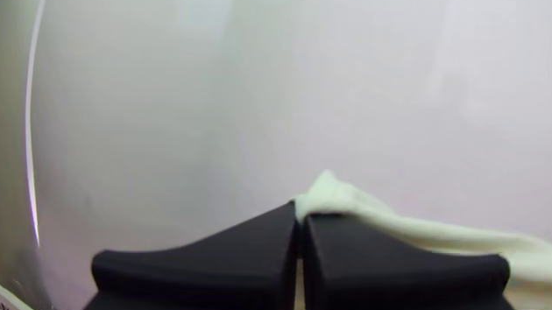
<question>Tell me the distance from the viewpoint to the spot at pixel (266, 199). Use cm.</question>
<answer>55.1</answer>
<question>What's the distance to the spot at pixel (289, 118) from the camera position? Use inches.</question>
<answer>20.0</answer>
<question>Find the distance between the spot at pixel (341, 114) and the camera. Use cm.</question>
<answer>49.9</answer>
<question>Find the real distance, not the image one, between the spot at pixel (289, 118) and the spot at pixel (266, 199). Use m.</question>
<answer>0.154</answer>
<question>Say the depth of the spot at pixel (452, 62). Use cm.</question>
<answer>45.4</answer>
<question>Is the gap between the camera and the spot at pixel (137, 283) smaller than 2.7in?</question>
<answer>yes</answer>
